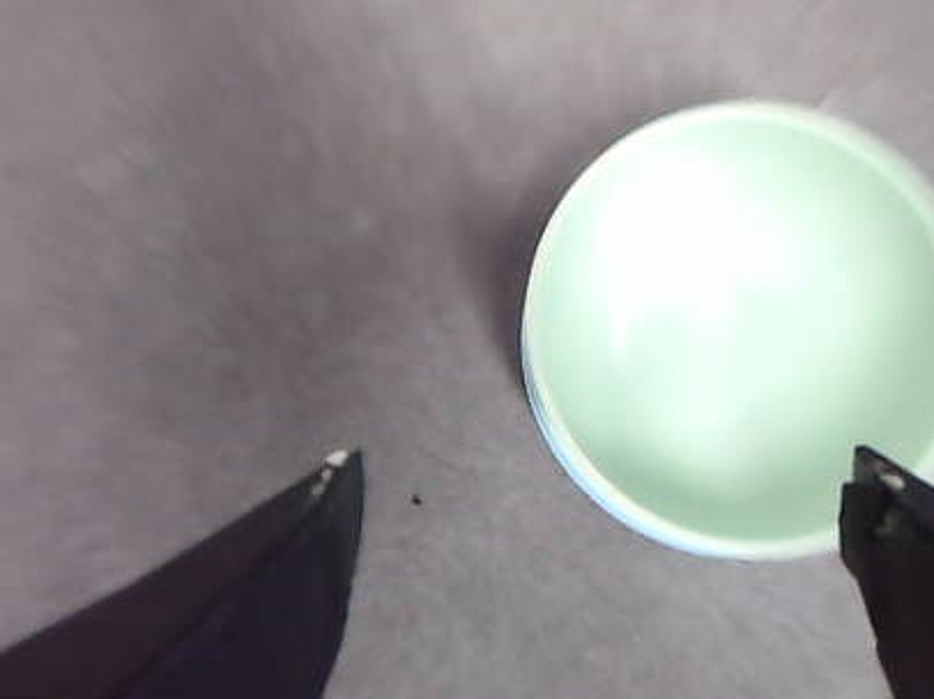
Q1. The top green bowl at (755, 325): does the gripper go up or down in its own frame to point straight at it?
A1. Down

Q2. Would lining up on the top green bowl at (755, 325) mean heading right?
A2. Yep

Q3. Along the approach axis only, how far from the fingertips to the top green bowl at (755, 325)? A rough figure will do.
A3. 248mm

